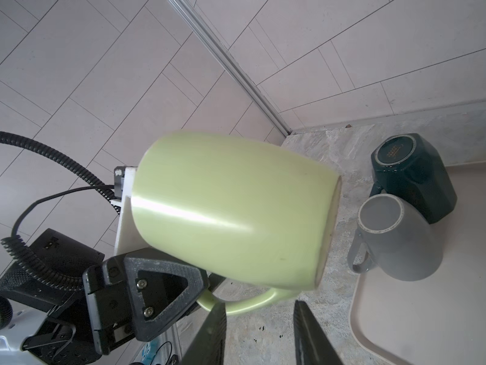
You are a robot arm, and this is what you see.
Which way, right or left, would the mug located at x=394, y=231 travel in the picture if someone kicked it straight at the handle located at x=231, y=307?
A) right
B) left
B
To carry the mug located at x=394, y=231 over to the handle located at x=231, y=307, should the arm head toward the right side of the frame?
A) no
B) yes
A
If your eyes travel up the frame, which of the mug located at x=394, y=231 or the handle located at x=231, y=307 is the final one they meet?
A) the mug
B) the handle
A
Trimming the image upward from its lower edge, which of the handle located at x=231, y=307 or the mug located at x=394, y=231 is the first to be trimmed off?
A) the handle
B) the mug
A
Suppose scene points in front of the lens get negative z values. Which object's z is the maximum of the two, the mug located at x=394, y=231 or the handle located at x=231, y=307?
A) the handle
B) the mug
A
